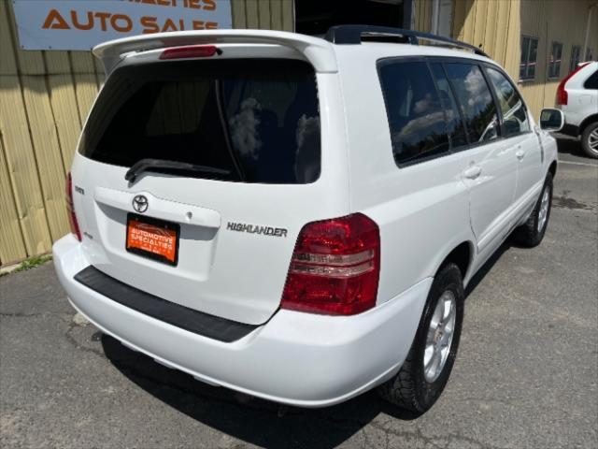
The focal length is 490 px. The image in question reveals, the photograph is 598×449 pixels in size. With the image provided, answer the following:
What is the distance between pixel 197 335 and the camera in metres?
1.95

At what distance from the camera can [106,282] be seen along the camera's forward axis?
7.88 feet

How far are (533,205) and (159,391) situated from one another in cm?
356

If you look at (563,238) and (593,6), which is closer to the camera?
(563,238)

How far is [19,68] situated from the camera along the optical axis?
4.16 meters

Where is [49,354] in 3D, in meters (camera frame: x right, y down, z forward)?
(-1.61, 0.84, 3.12)

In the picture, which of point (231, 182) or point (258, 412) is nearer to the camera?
point (231, 182)

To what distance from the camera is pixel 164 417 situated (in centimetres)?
254

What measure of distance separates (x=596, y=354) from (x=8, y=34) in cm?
501

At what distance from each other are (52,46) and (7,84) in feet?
1.72

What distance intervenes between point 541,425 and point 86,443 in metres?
2.26

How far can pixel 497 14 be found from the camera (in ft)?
36.1

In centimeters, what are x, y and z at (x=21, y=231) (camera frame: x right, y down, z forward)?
(-255, 6, 448)

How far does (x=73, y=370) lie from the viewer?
2.96m

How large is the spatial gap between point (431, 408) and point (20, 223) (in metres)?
3.88

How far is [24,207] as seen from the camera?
14.6 ft

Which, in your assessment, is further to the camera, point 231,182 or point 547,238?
point 547,238

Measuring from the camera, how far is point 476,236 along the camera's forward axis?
2.82 m

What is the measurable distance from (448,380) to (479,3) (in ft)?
32.8

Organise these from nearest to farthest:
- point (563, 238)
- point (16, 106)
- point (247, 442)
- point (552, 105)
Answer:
point (247, 442)
point (16, 106)
point (563, 238)
point (552, 105)

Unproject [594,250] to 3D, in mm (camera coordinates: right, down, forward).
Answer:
(2977, 259, 4887)

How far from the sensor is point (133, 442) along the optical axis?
2373mm

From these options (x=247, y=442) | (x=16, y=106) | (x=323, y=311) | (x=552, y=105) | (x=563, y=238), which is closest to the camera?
(x=323, y=311)
